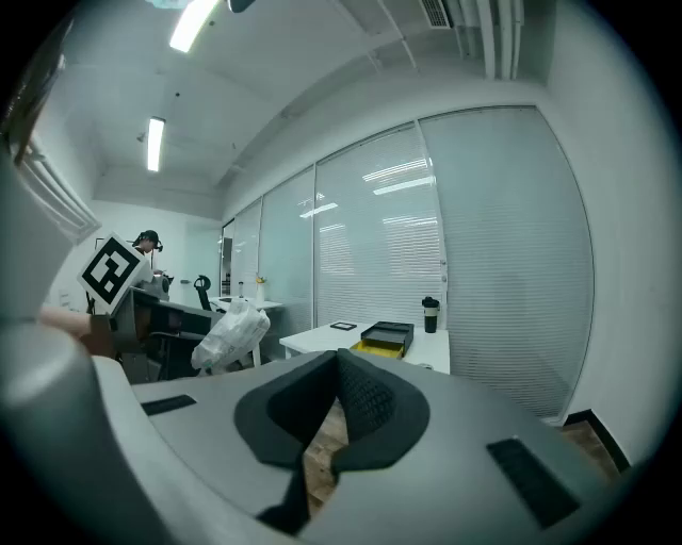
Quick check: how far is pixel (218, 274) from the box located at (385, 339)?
396.3 cm

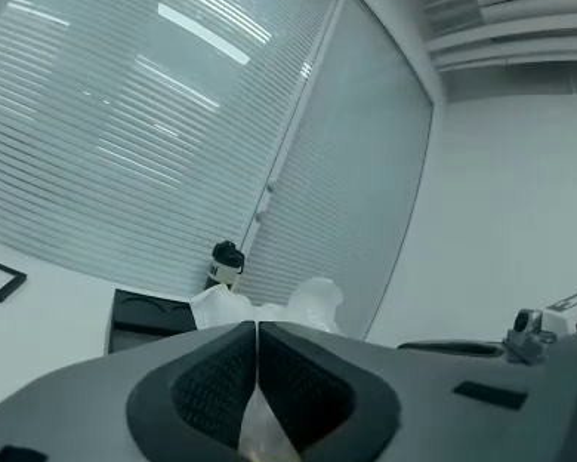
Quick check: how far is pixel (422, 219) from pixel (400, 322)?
65.6 cm

